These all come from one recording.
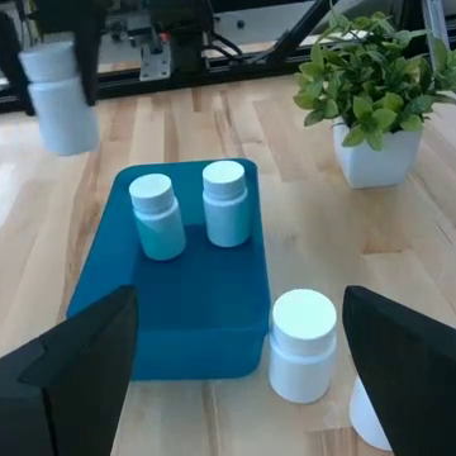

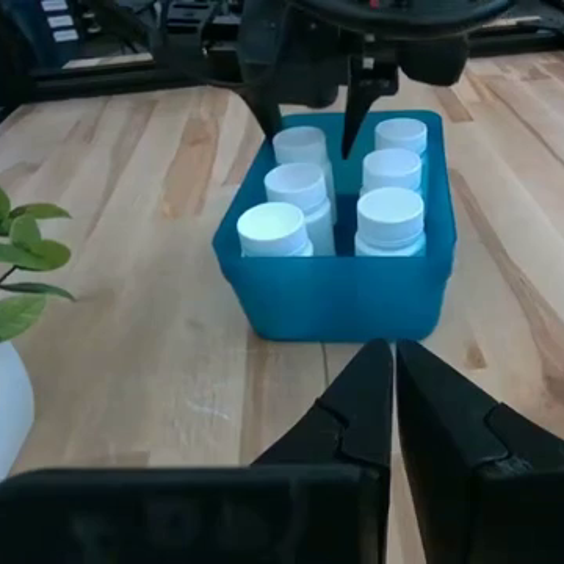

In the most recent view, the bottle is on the right.
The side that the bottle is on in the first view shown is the left.
